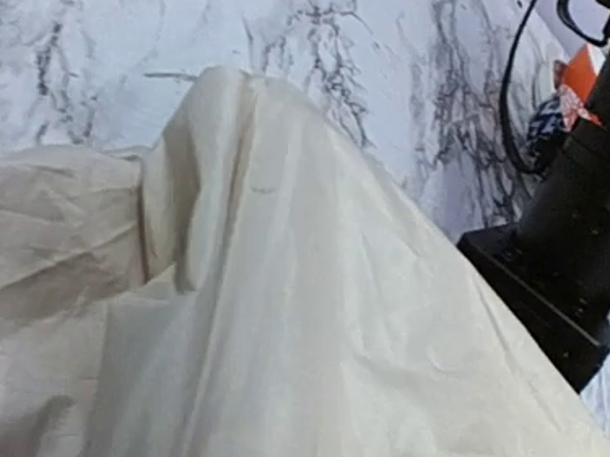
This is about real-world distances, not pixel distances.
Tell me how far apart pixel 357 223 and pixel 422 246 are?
0.057 ft

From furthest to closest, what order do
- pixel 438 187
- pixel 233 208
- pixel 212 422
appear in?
1. pixel 438 187
2. pixel 233 208
3. pixel 212 422

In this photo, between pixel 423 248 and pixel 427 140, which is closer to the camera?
pixel 423 248

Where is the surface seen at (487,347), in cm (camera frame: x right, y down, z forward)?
(3.9, 2.5, 11.5)

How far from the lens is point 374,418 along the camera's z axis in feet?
0.315

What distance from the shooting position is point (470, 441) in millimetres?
106

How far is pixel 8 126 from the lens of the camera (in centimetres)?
15.5

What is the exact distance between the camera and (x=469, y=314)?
0.117 meters

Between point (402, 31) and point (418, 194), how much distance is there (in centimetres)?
11.9

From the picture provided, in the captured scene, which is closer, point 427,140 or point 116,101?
point 116,101

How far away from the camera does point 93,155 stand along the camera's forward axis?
0.538ft

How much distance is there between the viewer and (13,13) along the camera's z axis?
16.3 cm

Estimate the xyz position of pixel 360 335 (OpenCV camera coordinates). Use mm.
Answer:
(10, 20, 102)

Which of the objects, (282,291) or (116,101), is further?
(116,101)

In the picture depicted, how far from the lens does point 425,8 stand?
387 mm

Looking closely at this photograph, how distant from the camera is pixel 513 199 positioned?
403 millimetres

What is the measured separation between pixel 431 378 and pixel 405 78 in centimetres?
25.9

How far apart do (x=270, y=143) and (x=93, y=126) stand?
0.092m

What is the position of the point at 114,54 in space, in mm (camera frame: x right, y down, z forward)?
(-69, -64, 190)

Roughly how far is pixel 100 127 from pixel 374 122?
0.159 metres

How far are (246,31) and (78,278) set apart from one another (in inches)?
5.78

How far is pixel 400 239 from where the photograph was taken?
4.66 inches

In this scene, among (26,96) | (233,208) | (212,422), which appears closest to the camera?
(212,422)
